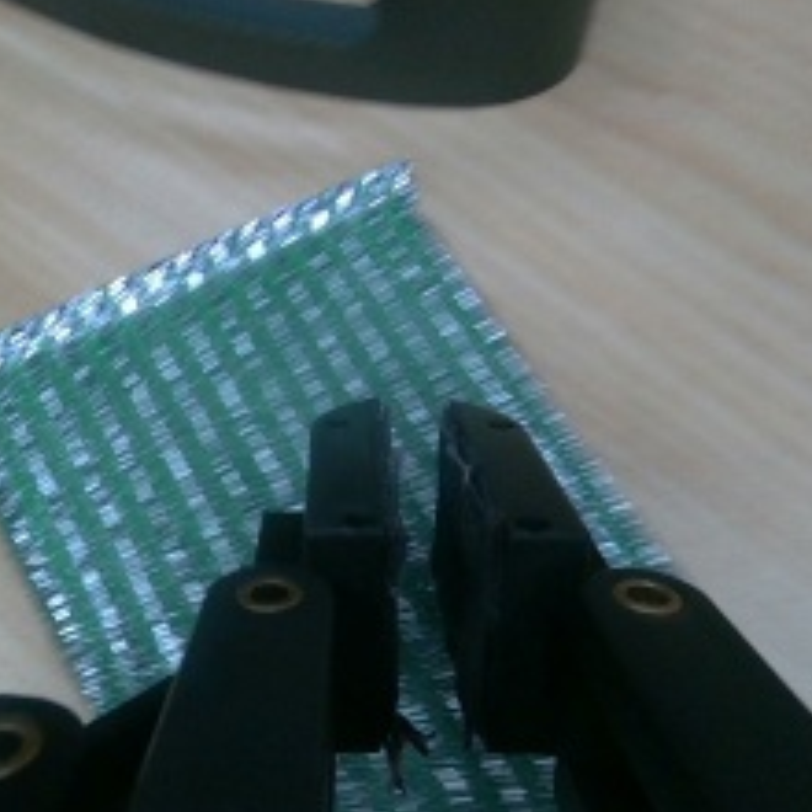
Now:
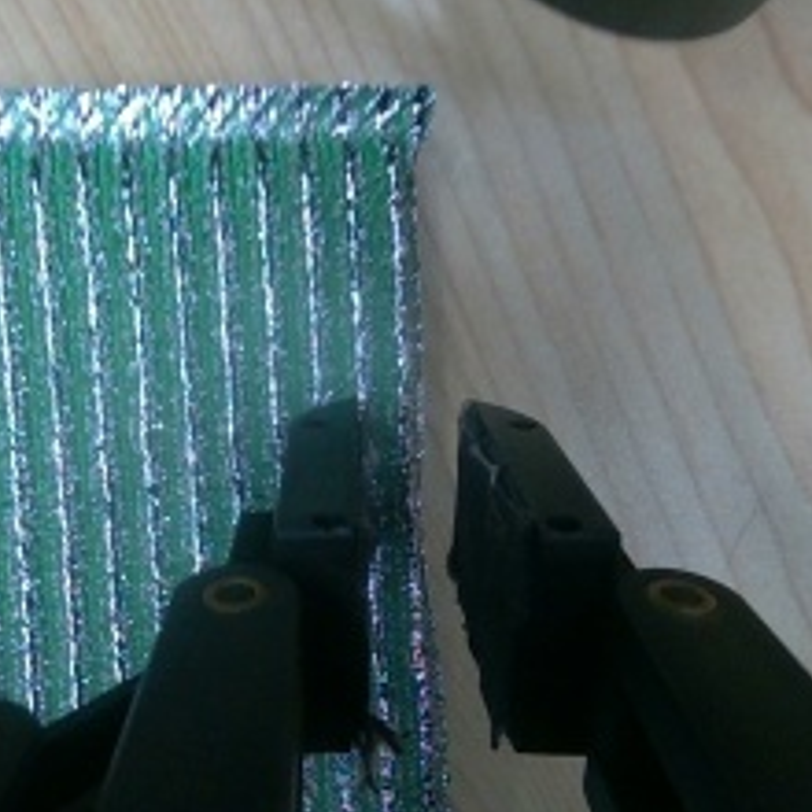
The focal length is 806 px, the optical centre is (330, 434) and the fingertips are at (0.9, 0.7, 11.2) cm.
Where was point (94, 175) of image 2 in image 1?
[193, 308]
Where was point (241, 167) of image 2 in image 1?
[300, 257]
